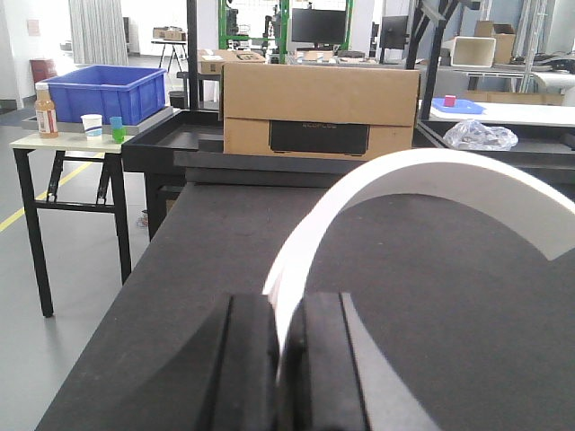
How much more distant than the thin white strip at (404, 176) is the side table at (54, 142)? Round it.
Around 55 in

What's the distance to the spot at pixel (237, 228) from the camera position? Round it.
Around 35 in

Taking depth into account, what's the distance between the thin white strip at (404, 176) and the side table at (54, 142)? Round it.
Around 64 in

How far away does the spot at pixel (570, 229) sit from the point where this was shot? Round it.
Around 7 in

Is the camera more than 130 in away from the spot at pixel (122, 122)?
No

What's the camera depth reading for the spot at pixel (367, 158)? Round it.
Around 43 in

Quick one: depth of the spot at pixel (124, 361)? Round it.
Around 22 in

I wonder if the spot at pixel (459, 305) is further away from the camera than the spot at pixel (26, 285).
No

